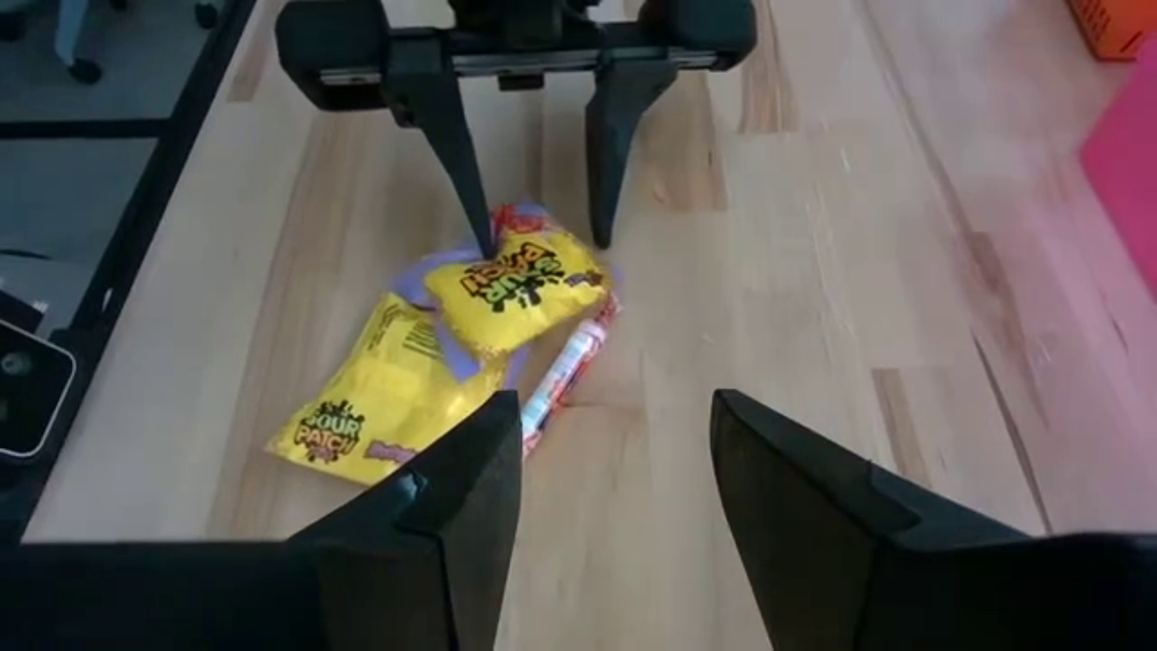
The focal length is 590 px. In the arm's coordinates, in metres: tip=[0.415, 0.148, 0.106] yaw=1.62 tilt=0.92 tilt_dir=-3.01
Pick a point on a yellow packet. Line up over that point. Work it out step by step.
Yellow packet: at (508, 297)
Going straight down, the gripper lands at: (639, 541)
Gap right in the image ≈ -0.045 m
Gap up in the image ≈ 0.084 m
Image right, in the arm's axes = (cos(yaw), sin(yaw)) = (cos(1.62), sin(1.62)) = (-0.049, 0.999)
Image up, in the arm's axes = (-sin(yaw), cos(yaw)) = (-0.999, -0.049)
Move = gap right · image right + gap up · image up = -0.045 · (-0.049, 0.999) + 0.084 · (-0.999, -0.049) = (-0.082, -0.049) m
New position = tip + move = (0.415, 0.148) + (-0.082, -0.049) = (0.333, 0.099) m
Distance to move = √((-0.082)² + (-0.049)²) = 0.096 m
Lined up before moving (within 0.02 m)? 0.096 ≥ 0.02, so no
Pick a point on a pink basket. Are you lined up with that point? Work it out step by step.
Pink basket: at (1118, 154)
Going straight down, the gripper lands at: (639, 541)
Gap right in the image ≈ 0.210 m
Gap up in the image ≈ 0.148 m
Image right, in the arm's axes = (cos(yaw), sin(yaw)) = (cos(1.62), sin(1.62)) = (-0.049, 0.999)
Image up, in the arm's axes = (-sin(yaw), cos(yaw)) = (-0.999, -0.049)
Move = gap right · image right + gap up · image up = 0.210 · (-0.049, 0.999) + 0.148 · (-0.999, -0.049) = (-0.158, 0.203) m
New position = tip + move = (0.415, 0.148) + (-0.158, 0.203) = (0.257, 0.351) m
Distance to move = √((-0.158)² + 0.203²) = 0.257 m
Lined up (within 0.02 m)? 0.257 ≥ 0.02, so no
